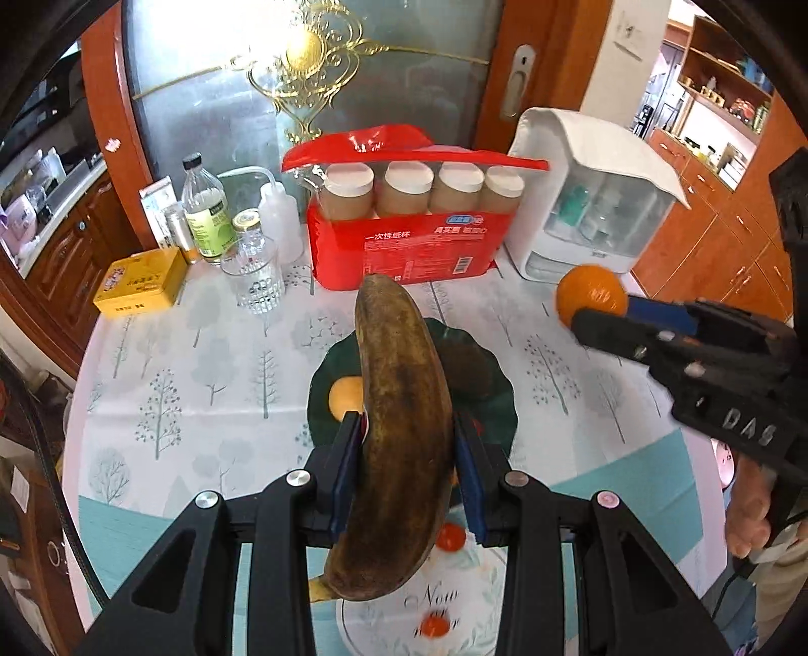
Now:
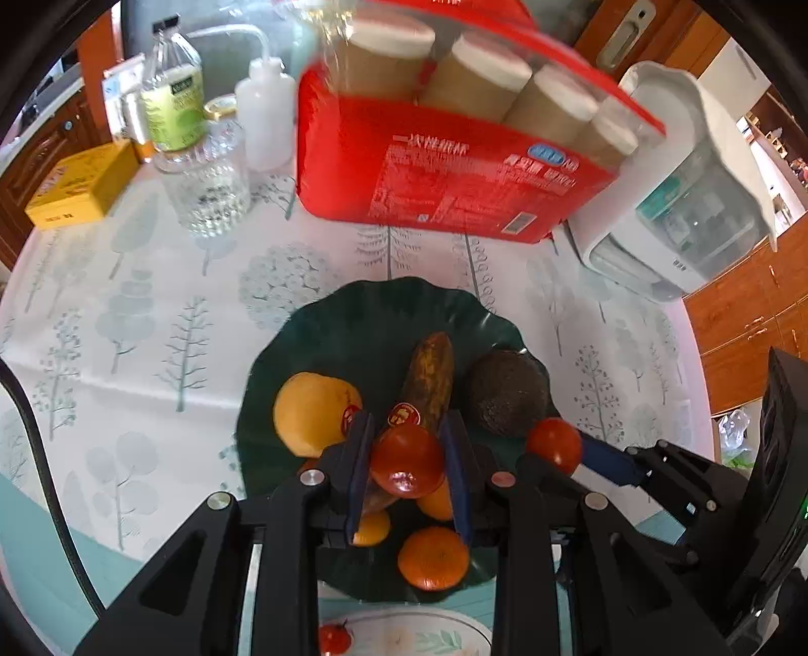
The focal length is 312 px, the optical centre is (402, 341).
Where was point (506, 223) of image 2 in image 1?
[454, 267]
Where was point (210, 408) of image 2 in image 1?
[287, 413]
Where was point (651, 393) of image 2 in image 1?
[604, 359]
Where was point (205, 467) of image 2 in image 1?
[287, 448]
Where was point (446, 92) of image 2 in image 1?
[388, 206]
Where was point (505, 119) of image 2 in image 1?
[429, 206]
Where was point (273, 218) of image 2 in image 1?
[302, 295]
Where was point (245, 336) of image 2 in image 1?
[302, 368]
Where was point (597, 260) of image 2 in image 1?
[535, 272]
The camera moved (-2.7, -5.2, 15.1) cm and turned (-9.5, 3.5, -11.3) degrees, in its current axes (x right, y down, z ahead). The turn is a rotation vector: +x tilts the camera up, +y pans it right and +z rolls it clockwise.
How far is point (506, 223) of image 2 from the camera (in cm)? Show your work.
Match in image 1: (454, 267)
Lens distortion: too large to triangulate
Estimated depth: about 28.9 cm
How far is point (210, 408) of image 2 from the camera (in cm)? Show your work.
Match in image 1: (287, 413)
Lens distortion: too large to triangulate
Estimated depth: about 19.2 cm
